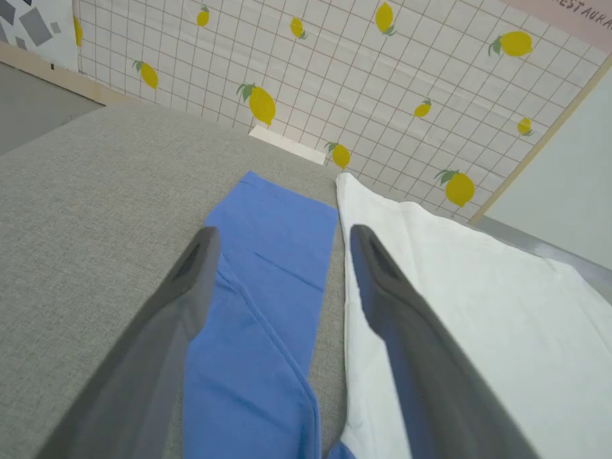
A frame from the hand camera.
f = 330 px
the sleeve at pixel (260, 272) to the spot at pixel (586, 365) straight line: 30.0 centimetres
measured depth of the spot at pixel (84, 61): 87.4 centimetres
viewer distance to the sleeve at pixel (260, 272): 25.1 centimetres
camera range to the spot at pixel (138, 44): 82.5 centimetres
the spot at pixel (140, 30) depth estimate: 80.3 centimetres
